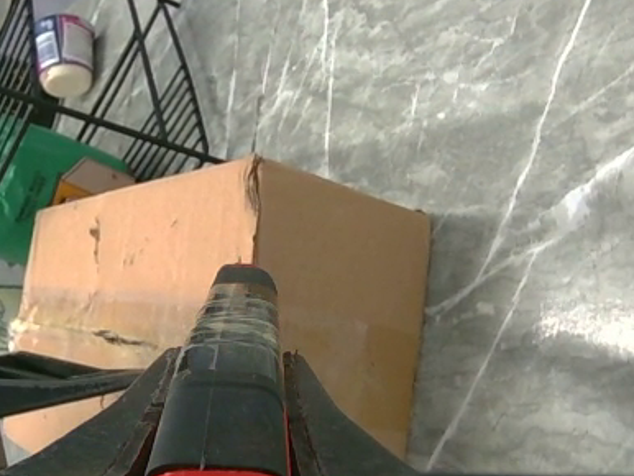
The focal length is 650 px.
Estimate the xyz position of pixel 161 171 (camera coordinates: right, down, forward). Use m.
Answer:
(-0.126, -0.054, 0.519)

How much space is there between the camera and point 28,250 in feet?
1.594

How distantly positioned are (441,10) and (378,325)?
167 millimetres

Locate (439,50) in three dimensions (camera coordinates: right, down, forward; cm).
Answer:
(6.0, -9.4, 33.8)

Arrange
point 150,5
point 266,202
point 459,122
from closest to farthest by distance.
point 266,202, point 459,122, point 150,5

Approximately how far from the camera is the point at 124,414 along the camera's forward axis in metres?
0.102

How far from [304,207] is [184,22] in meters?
0.359

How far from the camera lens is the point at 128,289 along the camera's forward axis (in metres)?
0.316

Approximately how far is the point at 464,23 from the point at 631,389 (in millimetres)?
188

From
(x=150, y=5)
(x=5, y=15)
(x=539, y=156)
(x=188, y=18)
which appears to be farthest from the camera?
(x=150, y=5)

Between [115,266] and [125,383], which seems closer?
[125,383]

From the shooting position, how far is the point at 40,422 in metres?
0.352

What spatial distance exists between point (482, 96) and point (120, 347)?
210mm

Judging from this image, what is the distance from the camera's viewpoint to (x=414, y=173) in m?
0.333

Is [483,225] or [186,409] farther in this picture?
[483,225]

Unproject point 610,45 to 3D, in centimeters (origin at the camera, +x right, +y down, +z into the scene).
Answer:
(11.5, -7.5, 27.1)

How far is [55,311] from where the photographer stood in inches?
15.16

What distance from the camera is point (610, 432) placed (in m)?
0.238

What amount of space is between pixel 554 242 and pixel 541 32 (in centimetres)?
9.5

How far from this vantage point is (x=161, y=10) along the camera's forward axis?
567 millimetres

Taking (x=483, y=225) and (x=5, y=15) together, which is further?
(x=5, y=15)

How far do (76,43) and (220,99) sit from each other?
291 millimetres

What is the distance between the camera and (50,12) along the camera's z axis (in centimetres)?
82.7
